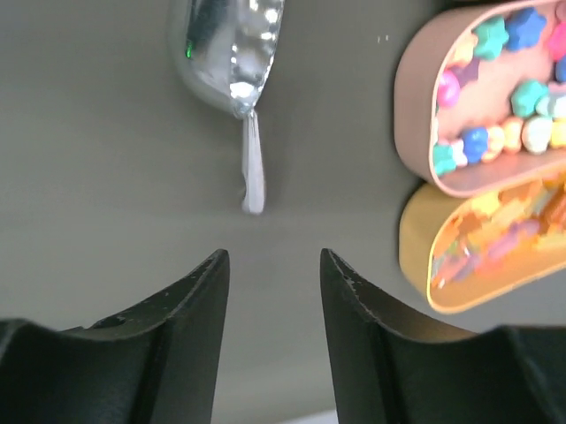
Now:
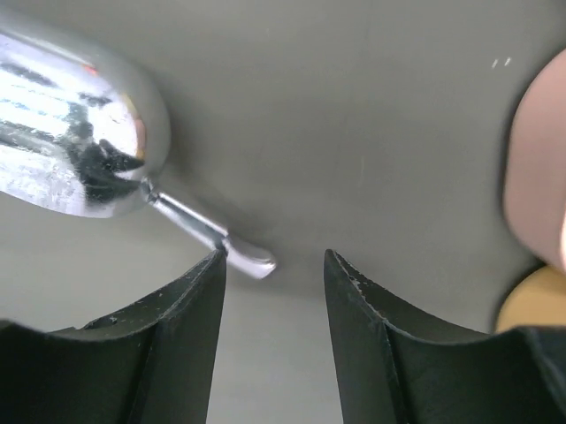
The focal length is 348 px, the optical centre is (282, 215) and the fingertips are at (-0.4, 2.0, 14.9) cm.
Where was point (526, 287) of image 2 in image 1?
[415, 199]
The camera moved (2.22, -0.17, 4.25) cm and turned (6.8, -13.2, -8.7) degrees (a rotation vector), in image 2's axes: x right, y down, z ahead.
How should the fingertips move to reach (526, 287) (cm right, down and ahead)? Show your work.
Same point in image 1: (415, 199)
Lens distortion: small, but the shift is too small to rely on once the turn is undone
Depth ~ 17.1 cm
Right of the camera ~ 12.2 cm
Down from the camera ~ 3.6 cm
Offset = (right, down, depth) - fingertips = (12.2, 3.6, 17.1) - (-0.4, 2.0, 14.9) = (12.6, 1.6, 2.2) cm
Between the fingers? no
